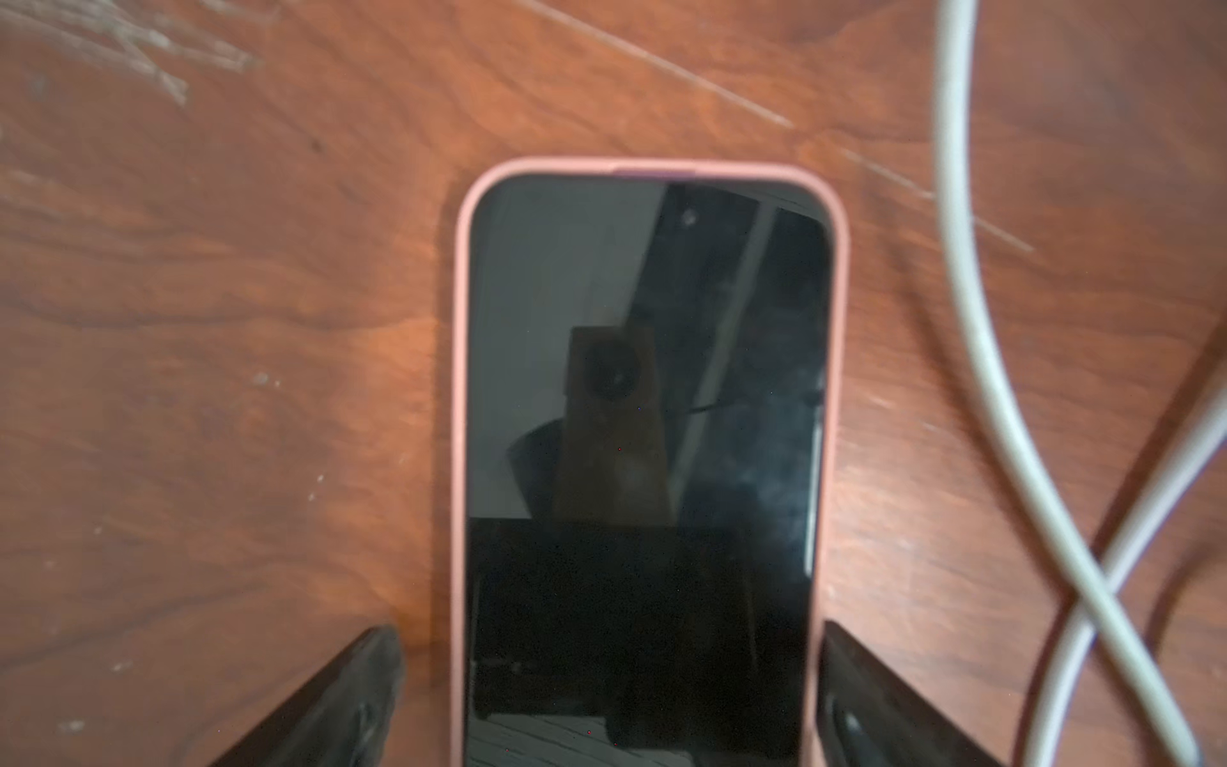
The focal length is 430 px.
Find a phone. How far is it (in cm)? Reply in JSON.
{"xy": [651, 399], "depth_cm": 9.1}
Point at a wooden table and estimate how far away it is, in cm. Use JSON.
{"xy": [199, 331], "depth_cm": 9.5}
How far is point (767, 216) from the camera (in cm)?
8.9
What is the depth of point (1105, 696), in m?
0.098
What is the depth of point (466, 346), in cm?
9.1
